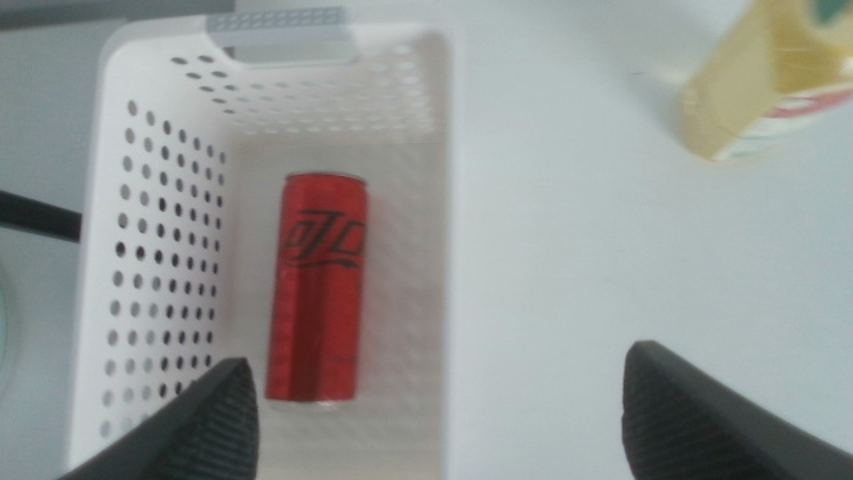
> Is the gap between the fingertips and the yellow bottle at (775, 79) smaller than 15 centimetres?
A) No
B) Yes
A
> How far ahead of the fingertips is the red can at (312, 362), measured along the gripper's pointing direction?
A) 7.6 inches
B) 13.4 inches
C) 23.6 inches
A
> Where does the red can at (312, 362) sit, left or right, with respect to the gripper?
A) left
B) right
A
